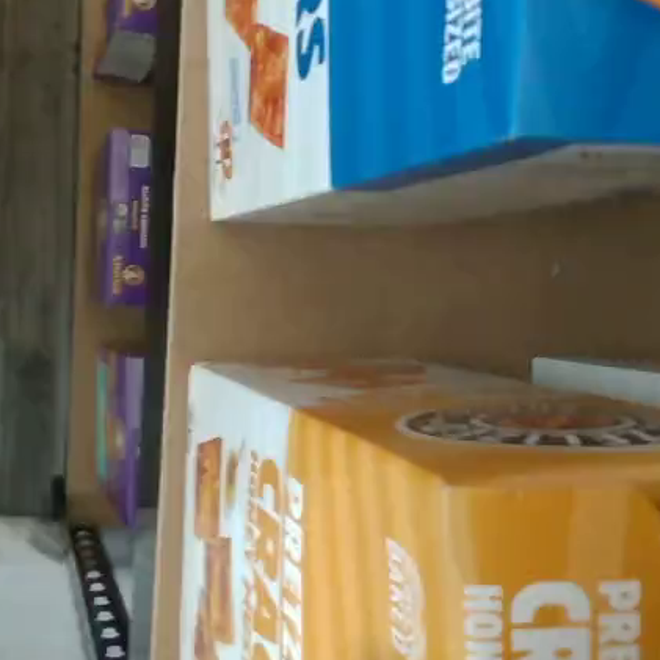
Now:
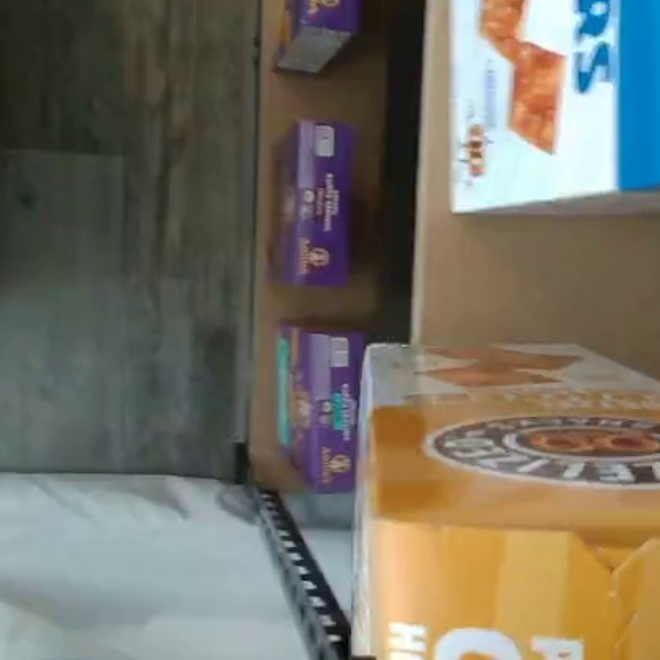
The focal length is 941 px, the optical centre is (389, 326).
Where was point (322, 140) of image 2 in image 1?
[136, 150]
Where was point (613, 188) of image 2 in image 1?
[331, 187]
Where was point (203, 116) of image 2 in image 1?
[17, 125]
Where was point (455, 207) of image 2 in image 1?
[213, 215]
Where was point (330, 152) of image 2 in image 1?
[145, 163]
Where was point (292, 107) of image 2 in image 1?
[114, 117]
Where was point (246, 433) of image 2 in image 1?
[65, 465]
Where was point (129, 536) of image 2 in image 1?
out of view
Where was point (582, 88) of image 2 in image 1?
[303, 72]
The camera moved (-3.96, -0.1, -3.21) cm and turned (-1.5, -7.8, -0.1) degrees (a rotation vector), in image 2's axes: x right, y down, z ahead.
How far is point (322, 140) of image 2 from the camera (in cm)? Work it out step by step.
Same point in image 1: (136, 150)
Lens distortion: small
Corrected for the turn = (136, 150) rotated by (1.5, 7.8, 0.1) degrees = (269, 129)
Disparity in x = 269 − 322 = -53 px
Pixels from centre = 269 − 389 = -120 px
Depth = (focal length × move right − pixels from centre × move ahead) / disparity = (941 × (-3.96) − (-120) × (-3.21)) / (-53) = (-3726.36 − 385.2) / (-53) = -4111.56 / (-53) = 77.6 cm
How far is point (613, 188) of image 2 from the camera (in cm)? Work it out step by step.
Same point in image 1: (331, 187)
Lens distortion: small
Corrected for the turn = (331, 187) rotated by (1.5, 7.8, 0.1) degrees = (460, 162)
Disparity in x = 460 − 613 = -153 px
Pixels from centre = 460 − 389 = 71 px
Depth = (focal length × move right − pixels from centre × move ahead) / disparity = (941 × (-3.96) − 71 × (-3.21)) / (-153) = (-3726.36 − (-227.91)) / (-153) = -3498.45 / (-153) = 22.9 cm
